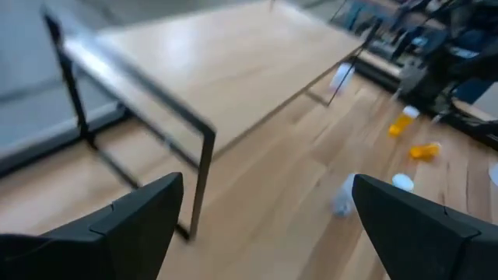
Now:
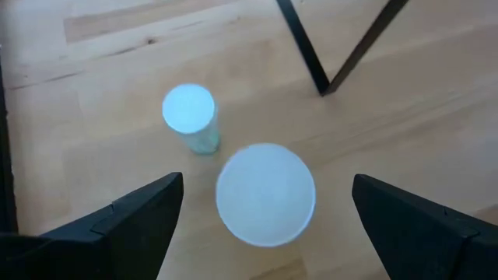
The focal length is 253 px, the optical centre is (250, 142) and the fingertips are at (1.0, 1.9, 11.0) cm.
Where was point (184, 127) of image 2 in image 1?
out of view
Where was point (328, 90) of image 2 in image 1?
[190, 239]
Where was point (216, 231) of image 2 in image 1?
out of view
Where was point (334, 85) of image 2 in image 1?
[193, 233]
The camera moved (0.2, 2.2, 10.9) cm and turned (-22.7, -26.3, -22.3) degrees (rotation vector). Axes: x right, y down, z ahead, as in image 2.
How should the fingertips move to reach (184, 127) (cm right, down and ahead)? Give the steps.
In image 1: out of view, so can't triangulate
Depth: about 13.0 cm
Right of the camera = (x - centre x) * depth / focal length = (184 - 250) * 13.0 / 253 = -3.4 cm
Down from the camera = (y - centre y) * depth / focal length = (127 - 142) * 13.0 / 253 = -0.8 cm
Offset = (right, down, depth) - fingertips = (-3.4, -0.8, 13.0) - (1.0, 1.9, 11.0) = (-4.4, -2.7, 2.0) cm
Between the fingers? no
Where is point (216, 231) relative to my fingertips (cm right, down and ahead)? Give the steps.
In image 1: out of view, so can't triangulate
Depth: about 18.0 cm
Right of the camera = (x - centre x) * depth / focal length = (216 - 250) * 18.0 / 253 = -2.4 cm
Down from the camera = (y - centre y) * depth / focal length = (231 - 142) * 18.0 / 253 = 6.3 cm
Offset = (right, down, depth) - fingertips = (-2.4, 6.3, 18.0) - (1.0, 1.9, 11.0) = (-3.4, 4.4, 7.0) cm
Between the fingers? no
